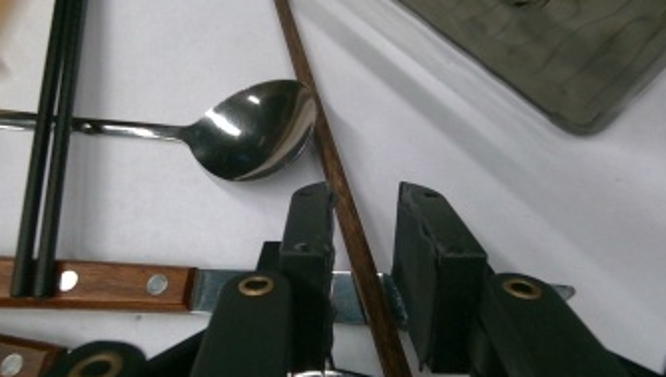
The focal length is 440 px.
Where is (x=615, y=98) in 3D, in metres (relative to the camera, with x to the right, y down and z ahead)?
(0.082, -0.026, 0.128)

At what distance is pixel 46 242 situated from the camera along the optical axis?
0.412 ft

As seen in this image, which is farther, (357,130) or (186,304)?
(357,130)

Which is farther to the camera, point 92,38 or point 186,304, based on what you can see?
point 92,38

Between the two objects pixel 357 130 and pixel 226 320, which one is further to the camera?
pixel 357 130

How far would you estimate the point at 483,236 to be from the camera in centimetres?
13.4

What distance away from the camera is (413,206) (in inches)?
3.46

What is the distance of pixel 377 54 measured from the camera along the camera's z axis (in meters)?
0.165

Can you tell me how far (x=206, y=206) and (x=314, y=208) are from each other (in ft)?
0.213

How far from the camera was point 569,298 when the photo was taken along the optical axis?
0.125 meters

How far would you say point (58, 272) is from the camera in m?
0.125

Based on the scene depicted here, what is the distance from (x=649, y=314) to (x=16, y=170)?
207mm

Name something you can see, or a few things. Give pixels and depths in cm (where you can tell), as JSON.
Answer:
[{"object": "shiny spoon", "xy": [254, 130], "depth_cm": 13.5}, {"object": "thin brown chopstick", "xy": [337, 186]}]

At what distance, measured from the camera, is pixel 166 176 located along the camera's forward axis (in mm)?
146

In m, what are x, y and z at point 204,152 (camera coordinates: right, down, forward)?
(-0.043, -0.012, 0.145)

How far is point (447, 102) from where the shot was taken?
15.4 centimetres

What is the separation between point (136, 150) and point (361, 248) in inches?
3.43

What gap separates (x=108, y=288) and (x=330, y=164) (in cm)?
7.7
